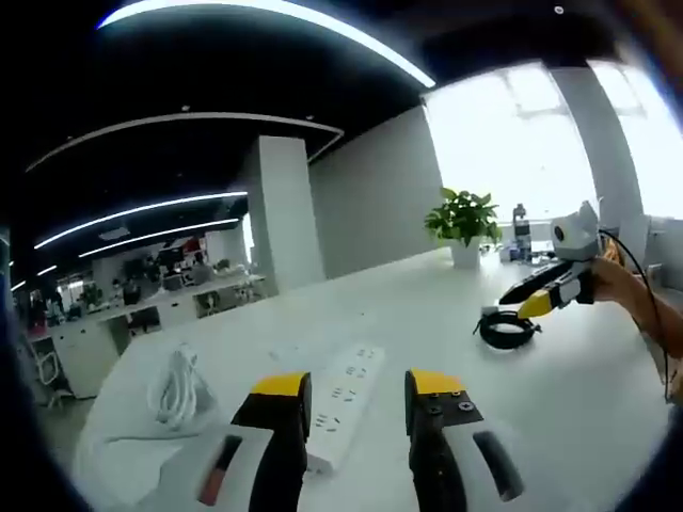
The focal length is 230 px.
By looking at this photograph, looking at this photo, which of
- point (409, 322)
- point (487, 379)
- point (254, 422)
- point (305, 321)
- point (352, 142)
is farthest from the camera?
point (352, 142)

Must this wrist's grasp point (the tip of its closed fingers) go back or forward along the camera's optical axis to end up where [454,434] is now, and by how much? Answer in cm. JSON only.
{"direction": "back", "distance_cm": 7.3}

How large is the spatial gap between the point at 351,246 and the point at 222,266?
2897mm

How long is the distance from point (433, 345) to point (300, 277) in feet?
8.205

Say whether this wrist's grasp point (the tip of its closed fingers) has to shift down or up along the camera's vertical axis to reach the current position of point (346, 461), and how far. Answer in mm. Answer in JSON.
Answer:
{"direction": "down", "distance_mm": 117}

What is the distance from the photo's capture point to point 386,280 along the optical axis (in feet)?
3.039

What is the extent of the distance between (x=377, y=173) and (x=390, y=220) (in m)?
0.651

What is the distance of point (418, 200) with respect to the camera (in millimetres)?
2440

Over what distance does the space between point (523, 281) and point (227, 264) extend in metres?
4.966

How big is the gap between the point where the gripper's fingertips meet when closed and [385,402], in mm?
145

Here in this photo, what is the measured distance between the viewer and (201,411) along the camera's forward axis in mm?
199

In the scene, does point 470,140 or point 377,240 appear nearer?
point 470,140

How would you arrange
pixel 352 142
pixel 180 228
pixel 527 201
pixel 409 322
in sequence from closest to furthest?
pixel 409 322 → pixel 527 201 → pixel 352 142 → pixel 180 228

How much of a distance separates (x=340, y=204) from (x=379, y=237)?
2.740ft

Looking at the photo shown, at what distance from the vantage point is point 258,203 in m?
2.491

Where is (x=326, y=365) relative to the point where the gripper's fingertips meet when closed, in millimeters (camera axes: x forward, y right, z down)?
(206, -38, 101)

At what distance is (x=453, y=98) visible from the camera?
1.787 metres

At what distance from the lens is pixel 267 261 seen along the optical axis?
2590 mm

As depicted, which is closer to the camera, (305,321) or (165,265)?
(305,321)

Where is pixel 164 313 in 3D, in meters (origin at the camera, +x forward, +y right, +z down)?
(1.478, -1.683, 0.398)

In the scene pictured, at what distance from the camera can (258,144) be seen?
229.4 cm

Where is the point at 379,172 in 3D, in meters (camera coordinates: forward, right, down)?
(2.720, 0.355, -1.252)

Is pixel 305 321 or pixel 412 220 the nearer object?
pixel 305 321

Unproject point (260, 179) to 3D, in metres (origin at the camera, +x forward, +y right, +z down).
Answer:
(2.371, -1.080, -1.057)

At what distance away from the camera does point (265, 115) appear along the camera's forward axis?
6.637ft

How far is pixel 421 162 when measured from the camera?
230.7cm

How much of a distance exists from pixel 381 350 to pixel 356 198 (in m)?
2.958
